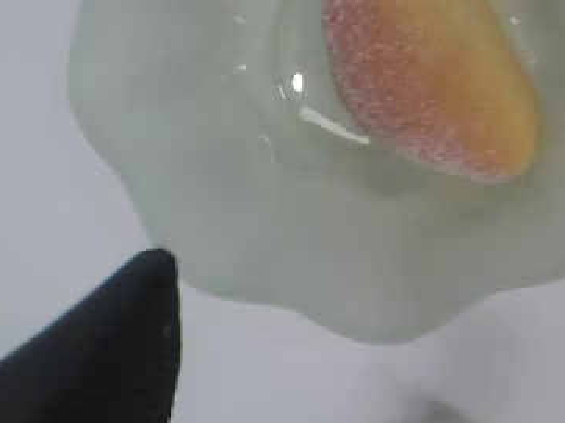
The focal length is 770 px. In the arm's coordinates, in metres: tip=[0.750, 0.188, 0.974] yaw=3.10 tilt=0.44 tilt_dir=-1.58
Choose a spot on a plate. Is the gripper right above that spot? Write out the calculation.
Plate: at (183, 188)
Going straight down, the gripper lands at: (388, 211)
Gap right in the image: about -0.079 m
Gap up in the image: about 0.010 m
Image right, in the arm's axes = (cos(yaw), sin(yaw)) = (cos(3.10), sin(3.10)) = (-0.999, 0.042)
Image up, in the arm's axes = (-sin(yaw), cos(yaw)) = (-0.042, -0.999)
Move = gap right * image right + gap up * image up = -0.079 * (-0.999, 0.042) + 0.010 * (-0.042, -0.999) = (0.079, -0.013) m
Target = tip + move = (0.750, 0.188) + (0.079, -0.013) = (0.829, 0.175) m
Length of the move = sqrt(0.079^2 + (-0.013)^2) = 0.080 m
Lined up (within 0.02 m)? 0.080 >= 0.02, so no
